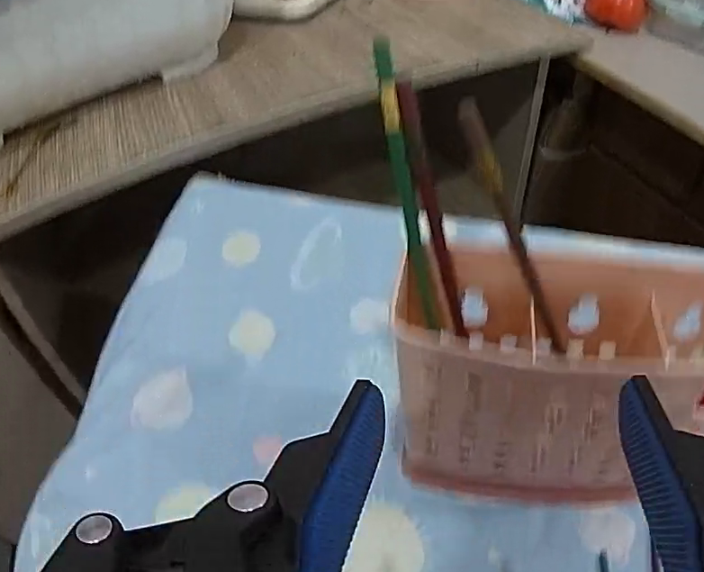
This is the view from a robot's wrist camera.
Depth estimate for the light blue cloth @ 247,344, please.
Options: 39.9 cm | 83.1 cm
39.9 cm
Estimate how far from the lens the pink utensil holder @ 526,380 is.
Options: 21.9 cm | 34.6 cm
21.9 cm
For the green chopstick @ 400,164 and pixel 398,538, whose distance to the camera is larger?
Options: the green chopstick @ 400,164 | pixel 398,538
pixel 398,538
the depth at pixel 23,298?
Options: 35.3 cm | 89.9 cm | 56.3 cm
56.3 cm
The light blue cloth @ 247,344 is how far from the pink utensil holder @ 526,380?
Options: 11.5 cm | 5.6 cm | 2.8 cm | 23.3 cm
23.3 cm
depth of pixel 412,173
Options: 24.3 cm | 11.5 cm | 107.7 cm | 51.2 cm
24.3 cm
